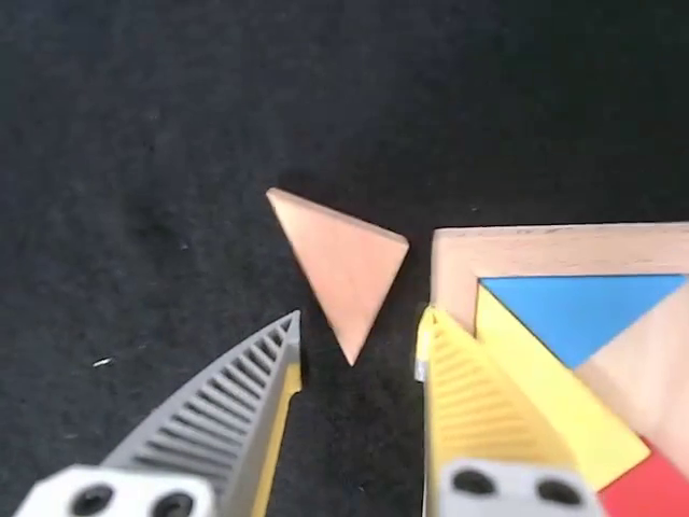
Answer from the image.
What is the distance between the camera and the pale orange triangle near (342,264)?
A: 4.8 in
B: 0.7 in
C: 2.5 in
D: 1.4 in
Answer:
A
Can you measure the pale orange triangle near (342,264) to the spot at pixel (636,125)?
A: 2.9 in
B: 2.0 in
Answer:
A
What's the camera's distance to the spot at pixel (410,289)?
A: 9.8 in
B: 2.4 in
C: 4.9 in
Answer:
C
